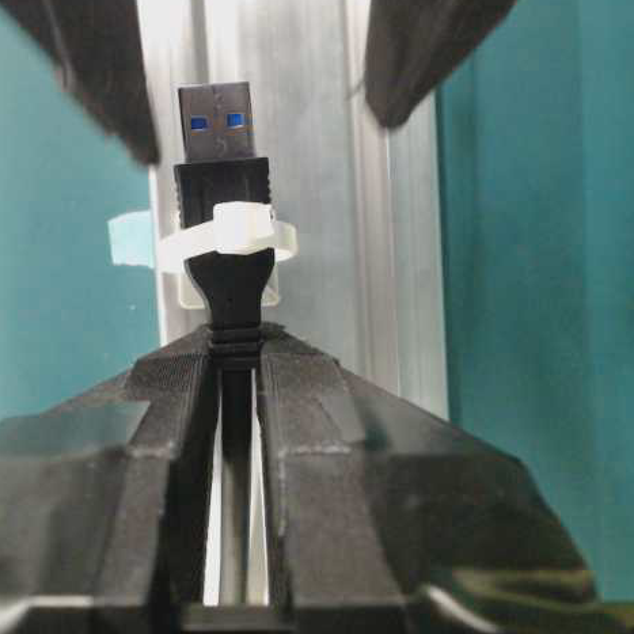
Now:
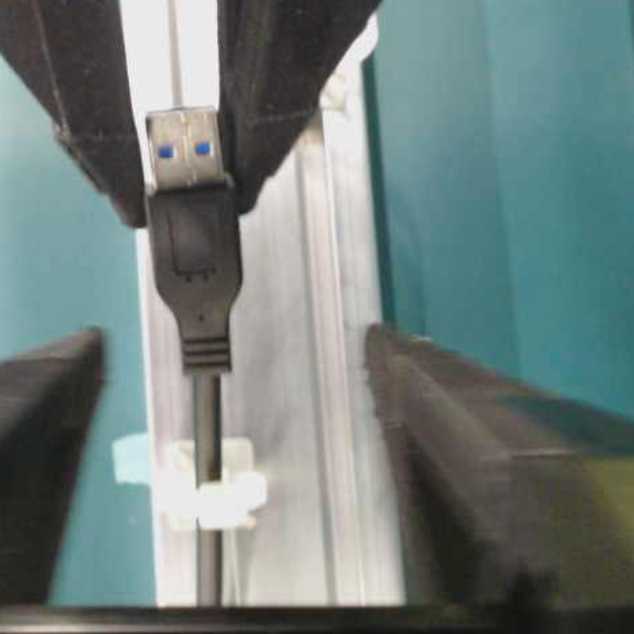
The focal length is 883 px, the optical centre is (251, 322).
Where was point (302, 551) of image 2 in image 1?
[330, 339]
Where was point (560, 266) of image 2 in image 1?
out of view
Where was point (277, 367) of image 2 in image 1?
[306, 124]
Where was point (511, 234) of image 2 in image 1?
out of view
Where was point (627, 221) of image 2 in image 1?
out of view
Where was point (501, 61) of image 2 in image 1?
out of view
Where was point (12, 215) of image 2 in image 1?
out of view
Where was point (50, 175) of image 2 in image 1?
out of view
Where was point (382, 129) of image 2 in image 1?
out of view
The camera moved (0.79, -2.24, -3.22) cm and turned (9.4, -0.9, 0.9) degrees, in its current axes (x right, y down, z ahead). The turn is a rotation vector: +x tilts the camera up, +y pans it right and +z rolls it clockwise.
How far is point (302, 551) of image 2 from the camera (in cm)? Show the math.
Match in image 1: (330, 339)
Lens distortion: small
Corrected for the turn = (330, 339) rotated by (-9.4, 0.9, -0.9) degrees = (347, 484)
Disparity in y = 484 - 551 = -67 px
Pixels from centre = 484 - 322 = 162 px
Depth = (focal length * move down - pixels from centre * move ahead) / disparity = (883 * (-2.24) - 162 * (-3.22)) / (-67) = (-1977.92 - (-521.64)) / (-67) = -1456.28 / (-67) = 21.7 cm
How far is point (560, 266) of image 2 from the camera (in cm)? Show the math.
Match in image 1: out of view, so can't triangulate
Estimated depth ≈ 25.4 cm
